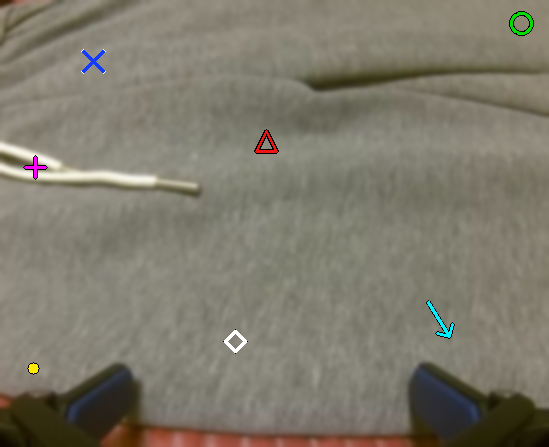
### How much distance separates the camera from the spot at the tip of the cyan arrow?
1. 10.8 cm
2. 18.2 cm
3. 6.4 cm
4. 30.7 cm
2

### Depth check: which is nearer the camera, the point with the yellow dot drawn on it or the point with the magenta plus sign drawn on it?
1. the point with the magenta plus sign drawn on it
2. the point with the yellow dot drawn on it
2

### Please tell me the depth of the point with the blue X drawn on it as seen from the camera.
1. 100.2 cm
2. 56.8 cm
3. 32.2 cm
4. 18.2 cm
3

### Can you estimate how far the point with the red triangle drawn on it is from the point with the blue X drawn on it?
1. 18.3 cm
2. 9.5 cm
1

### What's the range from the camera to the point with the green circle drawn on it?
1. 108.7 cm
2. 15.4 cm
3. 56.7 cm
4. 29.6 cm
4

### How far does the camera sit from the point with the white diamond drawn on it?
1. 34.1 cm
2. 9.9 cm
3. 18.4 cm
3

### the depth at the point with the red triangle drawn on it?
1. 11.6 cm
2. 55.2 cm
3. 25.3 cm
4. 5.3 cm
3

